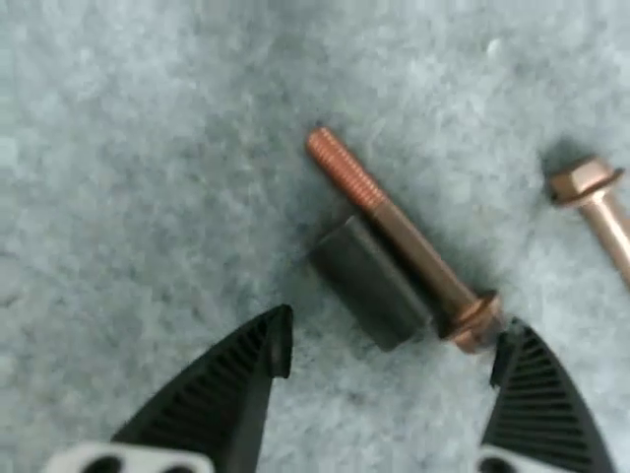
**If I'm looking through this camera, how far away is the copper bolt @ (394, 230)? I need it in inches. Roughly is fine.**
5 inches

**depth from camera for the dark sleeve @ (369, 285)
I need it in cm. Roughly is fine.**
11 centimetres

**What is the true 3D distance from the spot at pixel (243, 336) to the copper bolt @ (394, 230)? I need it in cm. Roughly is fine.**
5 centimetres

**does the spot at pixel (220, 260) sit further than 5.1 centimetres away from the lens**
Yep

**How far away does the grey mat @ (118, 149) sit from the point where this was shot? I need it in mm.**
121 millimetres

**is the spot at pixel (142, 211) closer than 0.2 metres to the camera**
Yep

